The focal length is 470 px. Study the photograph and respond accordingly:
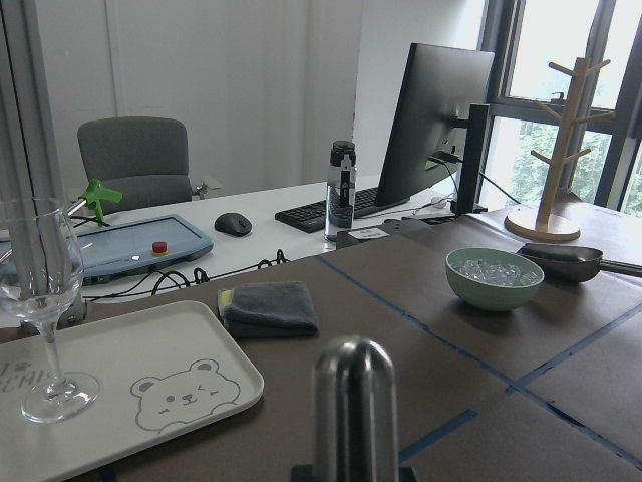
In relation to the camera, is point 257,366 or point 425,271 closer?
point 257,366

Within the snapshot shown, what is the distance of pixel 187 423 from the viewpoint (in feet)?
1.44

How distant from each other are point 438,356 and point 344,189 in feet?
1.99

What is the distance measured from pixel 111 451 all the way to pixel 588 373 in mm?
512

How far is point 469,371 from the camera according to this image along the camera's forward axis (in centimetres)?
53.5

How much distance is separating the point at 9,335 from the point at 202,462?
317mm

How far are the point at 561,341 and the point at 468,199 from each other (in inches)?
22.51

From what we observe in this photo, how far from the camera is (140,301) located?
647 millimetres

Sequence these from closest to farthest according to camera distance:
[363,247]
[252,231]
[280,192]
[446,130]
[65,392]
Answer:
[65,392] < [363,247] < [446,130] < [252,231] < [280,192]

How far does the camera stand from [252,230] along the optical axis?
1195mm

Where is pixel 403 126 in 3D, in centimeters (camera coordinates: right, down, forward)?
(16.1, -23.0, 91.2)

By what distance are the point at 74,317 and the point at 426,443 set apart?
0.44 meters

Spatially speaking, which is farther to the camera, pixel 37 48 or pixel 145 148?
pixel 145 148

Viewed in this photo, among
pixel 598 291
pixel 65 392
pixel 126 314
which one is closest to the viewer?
pixel 65 392

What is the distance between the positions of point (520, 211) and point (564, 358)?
56.8 cm

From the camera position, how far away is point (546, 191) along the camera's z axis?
0.97 m

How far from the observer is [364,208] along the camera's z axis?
1331 mm

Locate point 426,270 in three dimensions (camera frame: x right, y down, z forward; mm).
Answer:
(176, 45, 780)

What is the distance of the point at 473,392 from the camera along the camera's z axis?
1.649 ft

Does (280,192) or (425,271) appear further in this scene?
(280,192)

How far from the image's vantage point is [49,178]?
1.709 feet

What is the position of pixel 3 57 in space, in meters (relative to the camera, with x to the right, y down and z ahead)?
(-0.319, -0.187, 0.465)

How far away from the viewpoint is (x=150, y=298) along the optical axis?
0.66 meters
